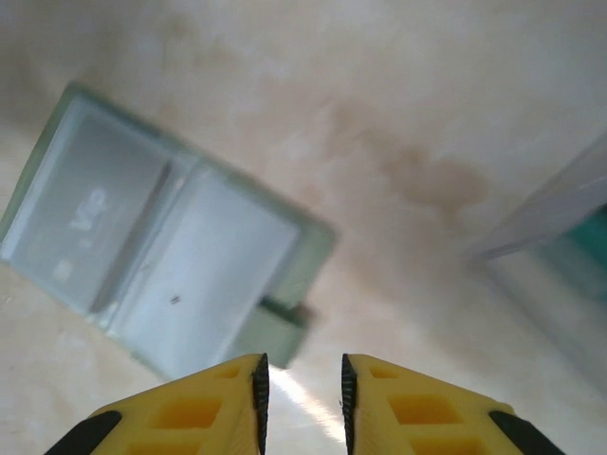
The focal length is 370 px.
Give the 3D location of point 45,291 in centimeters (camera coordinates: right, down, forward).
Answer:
(-13.7, 3.2, 19.6)

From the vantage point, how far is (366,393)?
70mm

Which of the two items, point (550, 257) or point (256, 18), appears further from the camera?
point (256, 18)

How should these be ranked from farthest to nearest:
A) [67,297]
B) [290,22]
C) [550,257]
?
[67,297] → [290,22] → [550,257]

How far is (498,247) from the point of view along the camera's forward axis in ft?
0.52

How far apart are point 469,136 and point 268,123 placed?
0.09 meters

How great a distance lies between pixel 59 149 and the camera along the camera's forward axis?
189 mm

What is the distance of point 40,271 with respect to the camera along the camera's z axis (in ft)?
0.64

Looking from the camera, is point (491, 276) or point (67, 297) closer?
point (491, 276)

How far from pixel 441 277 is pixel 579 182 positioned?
68mm

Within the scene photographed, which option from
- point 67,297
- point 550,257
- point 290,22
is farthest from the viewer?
point 67,297

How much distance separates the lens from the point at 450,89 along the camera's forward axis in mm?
162

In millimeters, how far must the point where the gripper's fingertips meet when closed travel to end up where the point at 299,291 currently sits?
83

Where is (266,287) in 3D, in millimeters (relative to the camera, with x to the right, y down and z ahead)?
(-17, 27, 177)

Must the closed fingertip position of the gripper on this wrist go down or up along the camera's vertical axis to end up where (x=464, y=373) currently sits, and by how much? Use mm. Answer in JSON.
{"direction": "down", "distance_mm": 27}

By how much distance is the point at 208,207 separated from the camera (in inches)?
7.08

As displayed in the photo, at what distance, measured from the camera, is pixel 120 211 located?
0.18 m

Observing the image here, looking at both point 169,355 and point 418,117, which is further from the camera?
point 169,355

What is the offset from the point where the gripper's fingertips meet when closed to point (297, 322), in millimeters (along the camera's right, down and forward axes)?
(-4, 8, 82)

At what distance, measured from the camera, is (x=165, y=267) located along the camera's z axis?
0.590 feet

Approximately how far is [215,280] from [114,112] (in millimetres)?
102

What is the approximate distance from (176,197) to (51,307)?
9.6 centimetres

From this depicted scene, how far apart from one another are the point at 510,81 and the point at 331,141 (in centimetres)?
8.0

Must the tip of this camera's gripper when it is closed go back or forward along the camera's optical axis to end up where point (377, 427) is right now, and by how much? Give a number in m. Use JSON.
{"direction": "back", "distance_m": 0.034}

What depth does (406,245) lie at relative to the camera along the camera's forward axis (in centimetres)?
16.6

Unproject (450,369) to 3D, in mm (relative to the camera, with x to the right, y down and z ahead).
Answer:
(65, 61, 164)

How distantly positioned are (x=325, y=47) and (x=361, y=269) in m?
0.10
